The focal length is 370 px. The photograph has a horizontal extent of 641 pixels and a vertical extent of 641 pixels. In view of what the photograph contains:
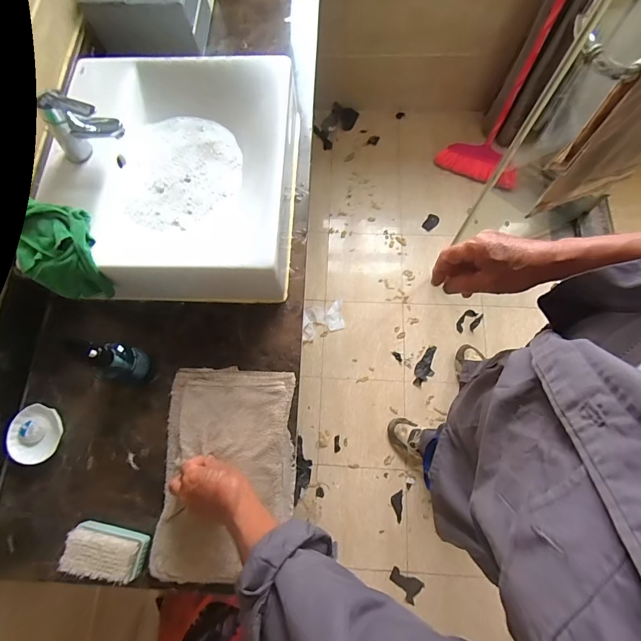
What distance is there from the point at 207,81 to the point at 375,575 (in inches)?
58.88

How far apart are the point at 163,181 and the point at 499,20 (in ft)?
4.625

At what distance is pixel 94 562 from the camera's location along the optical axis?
583 mm

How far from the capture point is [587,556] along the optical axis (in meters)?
0.159

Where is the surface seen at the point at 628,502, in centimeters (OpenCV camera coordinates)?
(13.4, 7.9, 15.9)

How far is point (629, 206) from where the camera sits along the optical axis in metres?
1.604

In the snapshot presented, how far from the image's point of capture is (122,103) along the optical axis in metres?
0.756

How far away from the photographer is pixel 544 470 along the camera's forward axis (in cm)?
21.6

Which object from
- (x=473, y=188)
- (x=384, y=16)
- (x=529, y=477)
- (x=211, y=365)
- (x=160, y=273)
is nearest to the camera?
(x=529, y=477)

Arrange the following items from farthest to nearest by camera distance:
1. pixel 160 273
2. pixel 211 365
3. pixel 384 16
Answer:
1. pixel 384 16
2. pixel 211 365
3. pixel 160 273

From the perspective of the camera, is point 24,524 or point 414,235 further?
point 414,235

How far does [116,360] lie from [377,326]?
3.216ft

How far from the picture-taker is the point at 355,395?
4.464ft

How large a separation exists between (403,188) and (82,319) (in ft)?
4.234

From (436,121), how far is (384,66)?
37.4 centimetres

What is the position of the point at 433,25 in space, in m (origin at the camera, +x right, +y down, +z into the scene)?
(0.411, -1.068, 1.325)

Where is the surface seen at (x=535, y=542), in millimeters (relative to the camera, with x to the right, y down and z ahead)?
(105, 109, 179)

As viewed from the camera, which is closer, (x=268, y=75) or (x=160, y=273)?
(x=160, y=273)

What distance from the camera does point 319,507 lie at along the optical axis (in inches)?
50.25

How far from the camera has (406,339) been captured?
139.8 centimetres

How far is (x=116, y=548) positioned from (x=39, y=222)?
553 millimetres

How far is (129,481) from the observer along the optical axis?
66.3 cm

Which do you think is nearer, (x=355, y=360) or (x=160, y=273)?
(x=160, y=273)
